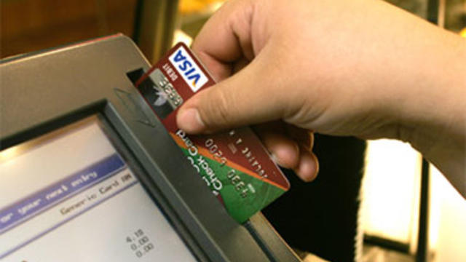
Input: does the credit card at 218,151 sit further than 40 centimetres away from the lens
Format: JSON
Output: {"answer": false}
Input: From this vantage point, how far off is the spot at pixel 320,91 (centimeters)? Format: JSON
Output: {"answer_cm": 31.7}
Input: Could you work out the distance between the credit card at 218,151 and the spot at pixel 89,220 (centimeters)? Format: JSON
Output: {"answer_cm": 6.8}
Input: Where along the depth axis is the spot at pixel 295,26, counting from the camera (centimeters)? Format: JSON
Output: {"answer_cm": 31.8}
Input: What's the camera's distance to the spot at pixel 89,220 (centimeters)? Format: JSON
Output: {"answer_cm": 30.1}
